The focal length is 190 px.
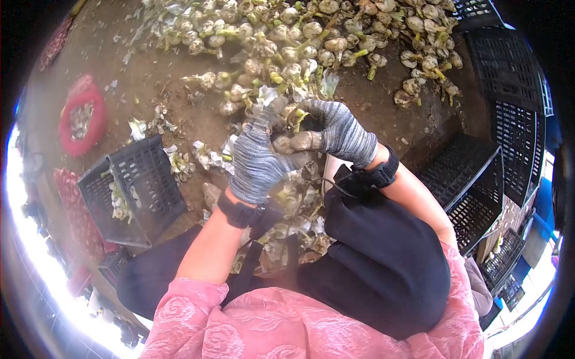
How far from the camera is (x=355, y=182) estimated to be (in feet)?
0.880

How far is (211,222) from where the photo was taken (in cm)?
25.7

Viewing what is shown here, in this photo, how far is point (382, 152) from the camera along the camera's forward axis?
0.224 metres

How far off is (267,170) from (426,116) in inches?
21.35

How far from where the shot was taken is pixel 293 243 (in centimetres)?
62.4

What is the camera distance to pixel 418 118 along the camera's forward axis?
0.428 meters

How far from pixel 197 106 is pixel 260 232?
43.2cm

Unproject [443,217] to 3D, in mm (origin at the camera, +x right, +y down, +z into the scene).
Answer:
(250, 44, 213)

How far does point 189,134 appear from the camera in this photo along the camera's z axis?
0.480 meters

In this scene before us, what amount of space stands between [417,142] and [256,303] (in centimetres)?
60.7

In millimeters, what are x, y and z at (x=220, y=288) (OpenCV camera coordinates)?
(-111, 167, 264)

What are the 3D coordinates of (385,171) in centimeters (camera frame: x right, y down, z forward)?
(13.5, -2.4, 22.4)

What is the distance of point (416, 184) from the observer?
8.85 inches

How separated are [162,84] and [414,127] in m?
0.793

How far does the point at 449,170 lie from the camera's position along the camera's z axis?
0.384 metres

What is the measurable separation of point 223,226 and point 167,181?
1.318 ft

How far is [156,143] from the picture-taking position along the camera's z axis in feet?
1.522
